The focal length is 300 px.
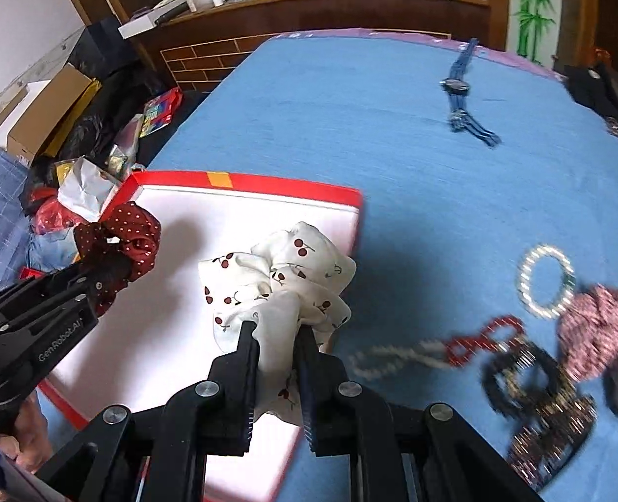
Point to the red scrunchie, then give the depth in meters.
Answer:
[127, 240], 0.190 meters

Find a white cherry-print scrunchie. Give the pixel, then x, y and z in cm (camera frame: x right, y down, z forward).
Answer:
(282,277), at (-1.1, 1.1, 12.4)

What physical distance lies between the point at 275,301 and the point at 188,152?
1.070ft

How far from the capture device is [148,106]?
2.982 feet

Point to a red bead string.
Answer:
(481, 340)

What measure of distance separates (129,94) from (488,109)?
3.646ft

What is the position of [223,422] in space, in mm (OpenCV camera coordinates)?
(-21, 45, 67)

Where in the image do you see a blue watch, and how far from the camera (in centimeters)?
[459,85], 34.5 centimeters

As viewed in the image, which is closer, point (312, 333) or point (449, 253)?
point (312, 333)

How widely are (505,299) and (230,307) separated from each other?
210mm

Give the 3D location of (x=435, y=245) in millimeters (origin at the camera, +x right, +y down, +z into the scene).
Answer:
(107, -5, 239)

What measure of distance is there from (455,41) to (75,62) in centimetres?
139.5

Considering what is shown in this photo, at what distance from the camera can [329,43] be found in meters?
0.48

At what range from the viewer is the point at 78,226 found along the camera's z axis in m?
0.18

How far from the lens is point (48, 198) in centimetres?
68.0

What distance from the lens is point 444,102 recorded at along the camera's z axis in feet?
1.12

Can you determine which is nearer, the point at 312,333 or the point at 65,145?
the point at 312,333

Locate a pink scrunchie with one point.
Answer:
(596, 330)

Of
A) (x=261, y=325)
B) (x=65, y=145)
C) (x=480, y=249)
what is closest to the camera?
(x=261, y=325)

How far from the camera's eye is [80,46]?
76.1cm

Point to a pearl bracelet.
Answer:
[545, 277]

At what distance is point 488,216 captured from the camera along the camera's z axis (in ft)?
0.80

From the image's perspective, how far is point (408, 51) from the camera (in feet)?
1.42
